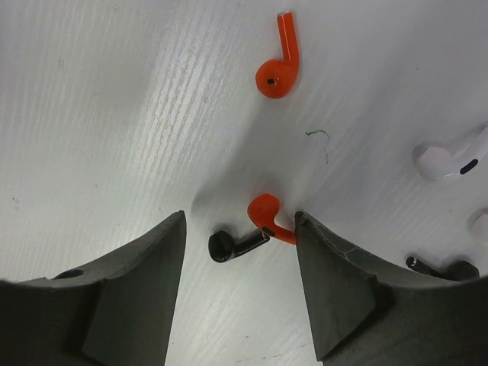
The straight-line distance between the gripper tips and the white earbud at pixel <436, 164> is 8.9 cm.
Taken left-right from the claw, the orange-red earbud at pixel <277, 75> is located 1.5 cm to the right.
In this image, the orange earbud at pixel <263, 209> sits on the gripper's right.
